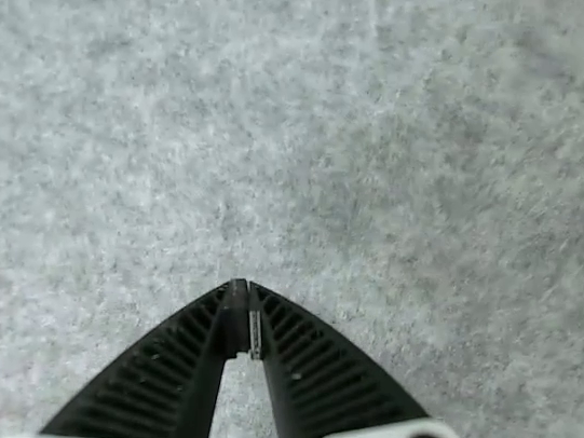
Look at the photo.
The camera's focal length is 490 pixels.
In this image, the depth of the spot at pixel x=477, y=131 is roughly 0.146m.
The z-distance from the camera to the spot at pixel x=179, y=112 is 0.136m.
The camera's distance to the spot at pixel x=416, y=375 comes out to 0.163m.
The camera sees the spot at pixel x=282, y=267 at a depth of 0.153m.
